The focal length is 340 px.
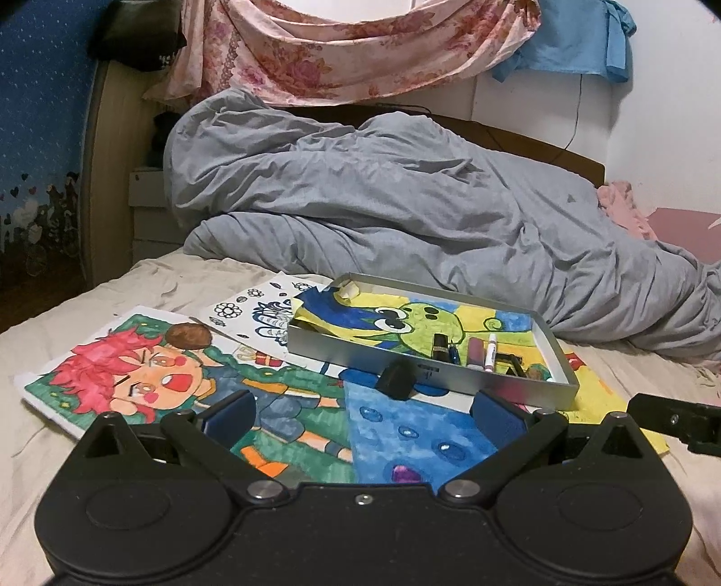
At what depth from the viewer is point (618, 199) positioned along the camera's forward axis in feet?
2.843

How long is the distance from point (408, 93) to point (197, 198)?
1.004m

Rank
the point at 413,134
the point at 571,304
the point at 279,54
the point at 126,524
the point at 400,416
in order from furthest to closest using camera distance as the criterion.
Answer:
the point at 279,54, the point at 413,134, the point at 571,304, the point at 400,416, the point at 126,524

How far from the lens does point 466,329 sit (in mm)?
519

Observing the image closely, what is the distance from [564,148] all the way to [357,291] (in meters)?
1.311

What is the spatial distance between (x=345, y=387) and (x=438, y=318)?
24.9cm

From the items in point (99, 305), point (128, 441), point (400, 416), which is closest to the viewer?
point (128, 441)

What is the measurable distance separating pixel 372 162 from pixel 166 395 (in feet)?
1.958

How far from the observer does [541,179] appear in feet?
2.643

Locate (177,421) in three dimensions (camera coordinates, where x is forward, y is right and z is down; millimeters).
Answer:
(83, -54, 33)

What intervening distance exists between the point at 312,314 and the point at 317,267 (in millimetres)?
234

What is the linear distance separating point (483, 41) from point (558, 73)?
426 mm

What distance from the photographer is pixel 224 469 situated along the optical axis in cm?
6.5

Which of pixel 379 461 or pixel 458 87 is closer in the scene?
pixel 379 461

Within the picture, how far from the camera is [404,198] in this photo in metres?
0.626

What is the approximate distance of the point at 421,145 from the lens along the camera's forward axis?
775mm

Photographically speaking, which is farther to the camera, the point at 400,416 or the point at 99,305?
the point at 99,305

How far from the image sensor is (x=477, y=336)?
495 millimetres

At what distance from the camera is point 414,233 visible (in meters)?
0.631

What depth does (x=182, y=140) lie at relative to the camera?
27.83 inches

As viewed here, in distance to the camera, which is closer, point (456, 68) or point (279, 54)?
point (279, 54)

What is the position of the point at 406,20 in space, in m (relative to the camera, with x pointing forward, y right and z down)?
(0.901, 0.157, -1.069)

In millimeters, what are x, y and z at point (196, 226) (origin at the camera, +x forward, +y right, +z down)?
(751, -418, -205)
